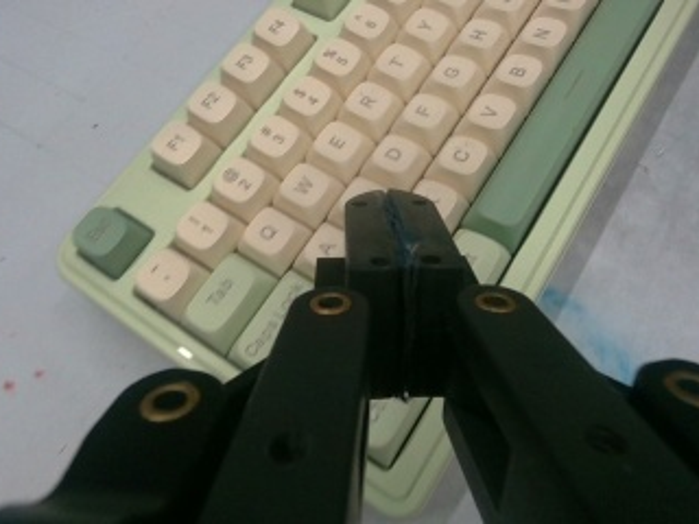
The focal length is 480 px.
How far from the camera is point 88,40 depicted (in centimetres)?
25.1

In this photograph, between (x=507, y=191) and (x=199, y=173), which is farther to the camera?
(x=199, y=173)

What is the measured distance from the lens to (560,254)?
0.142 meters

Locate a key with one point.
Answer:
[328,249]

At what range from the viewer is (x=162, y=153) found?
0.157 m

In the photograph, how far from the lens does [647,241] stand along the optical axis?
0.507 feet

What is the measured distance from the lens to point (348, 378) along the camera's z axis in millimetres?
62

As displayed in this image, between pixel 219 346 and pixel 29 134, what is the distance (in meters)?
0.171

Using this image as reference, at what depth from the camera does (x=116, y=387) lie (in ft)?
0.556

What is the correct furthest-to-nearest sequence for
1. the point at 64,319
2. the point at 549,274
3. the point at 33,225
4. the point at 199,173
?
the point at 33,225 > the point at 64,319 > the point at 199,173 > the point at 549,274

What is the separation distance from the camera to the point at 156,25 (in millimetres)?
246

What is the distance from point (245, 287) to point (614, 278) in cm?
11.7

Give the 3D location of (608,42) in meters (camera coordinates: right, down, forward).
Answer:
(0.086, -0.073, 0.155)

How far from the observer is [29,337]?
7.25 inches

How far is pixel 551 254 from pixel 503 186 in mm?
25

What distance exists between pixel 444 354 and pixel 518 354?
0.023m

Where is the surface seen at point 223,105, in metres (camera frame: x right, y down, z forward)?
(-0.043, -0.053, 0.162)

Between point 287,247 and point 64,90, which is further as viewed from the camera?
point 64,90
